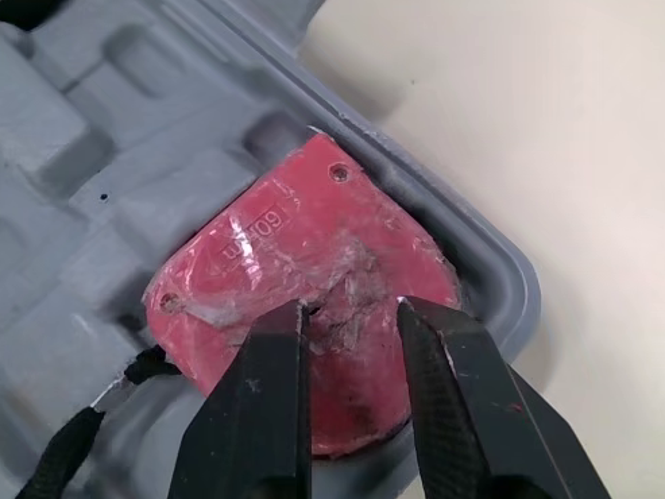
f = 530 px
nearest to cam (the spot at <250, 158>|the spot at <399, 460>):
The spot at <399, 460>.
the red tape measure @ <306, 252> range from camera:
108 millimeters.
depth reading for the spot at <379, 483>:
98 millimeters.
the spot at <107, 336> depth estimate:
114 millimeters.
the spot at <545, 429> distance from lens:
63 millimeters.
the spot at <451, 208> distance to camera:
118 millimeters.
the spot at <375, 394> camera range:
100 millimeters.
